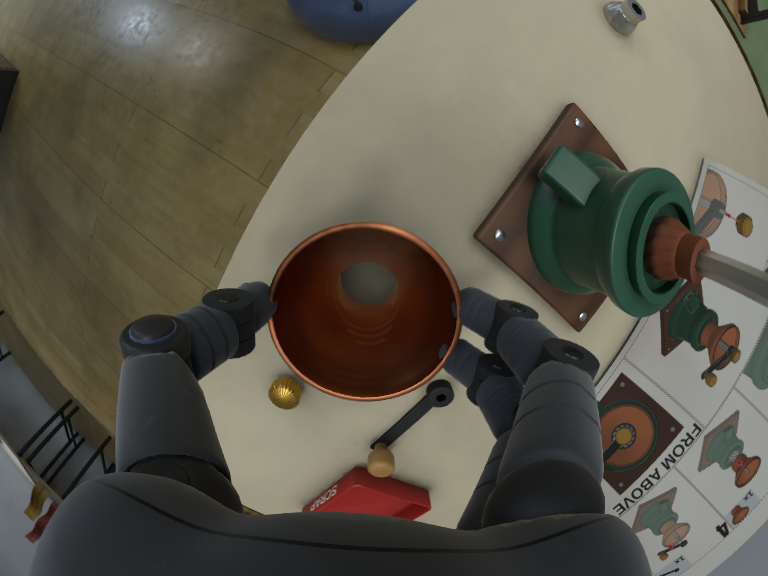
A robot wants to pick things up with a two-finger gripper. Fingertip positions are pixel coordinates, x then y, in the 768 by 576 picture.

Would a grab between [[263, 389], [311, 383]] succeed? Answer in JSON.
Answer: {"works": true}

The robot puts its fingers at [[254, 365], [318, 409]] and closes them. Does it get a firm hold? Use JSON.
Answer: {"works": true}

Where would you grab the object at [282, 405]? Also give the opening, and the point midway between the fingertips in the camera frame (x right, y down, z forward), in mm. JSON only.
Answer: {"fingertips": [[262, 376], [313, 399]], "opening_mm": 50, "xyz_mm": [-86, 89, 244]}

